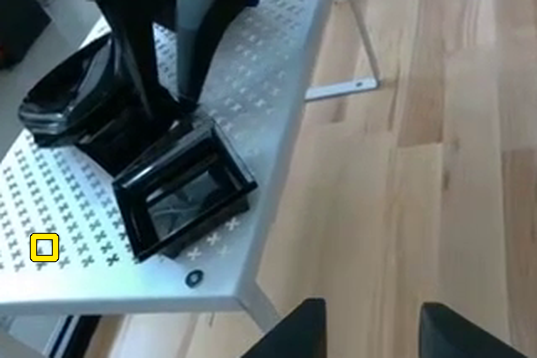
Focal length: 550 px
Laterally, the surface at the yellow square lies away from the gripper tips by 0.169 meters left.
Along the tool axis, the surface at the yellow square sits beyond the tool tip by 0.180 meters.
